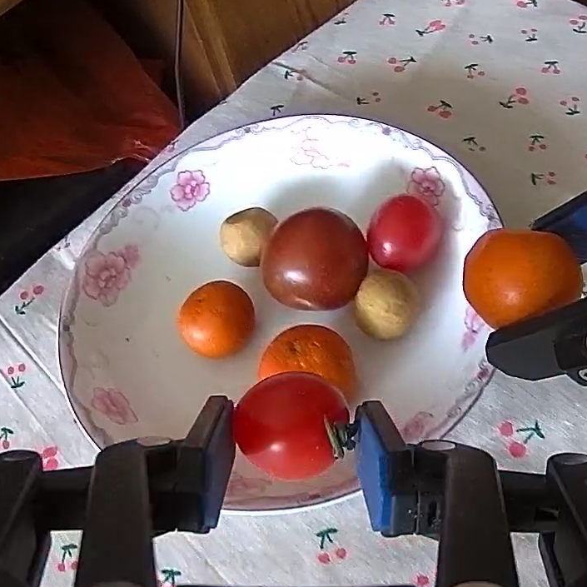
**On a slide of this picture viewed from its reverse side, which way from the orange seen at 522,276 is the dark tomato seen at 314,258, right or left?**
right

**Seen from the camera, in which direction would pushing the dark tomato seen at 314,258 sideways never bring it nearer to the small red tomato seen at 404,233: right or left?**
left

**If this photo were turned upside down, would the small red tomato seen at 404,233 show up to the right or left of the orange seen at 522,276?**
right

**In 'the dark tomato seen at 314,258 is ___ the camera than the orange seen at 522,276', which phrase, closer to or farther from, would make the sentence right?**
farther from

